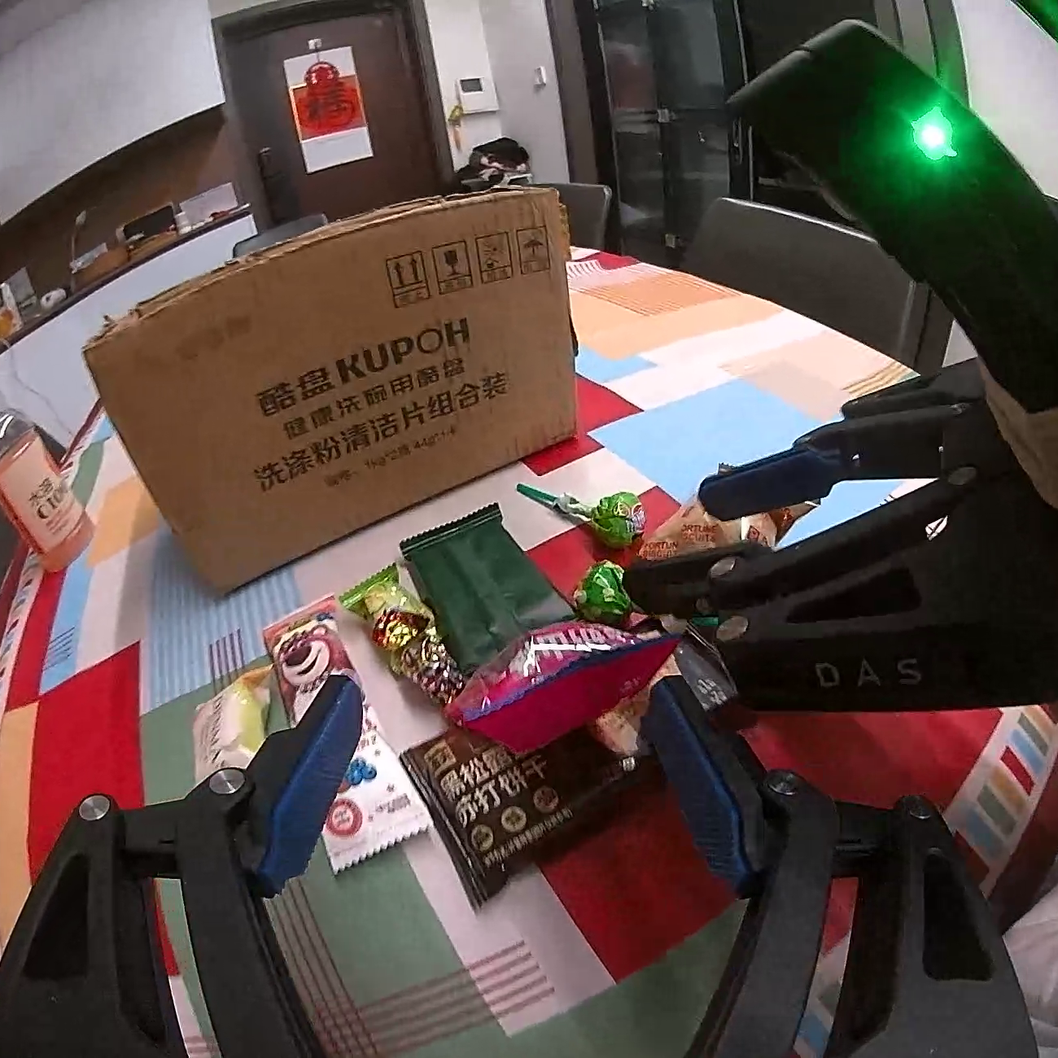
[INFO] closer to viewer the black biscuit pack vs the pink packet: pink packet
[INFO] true length of the pink packet (cm): 4.7
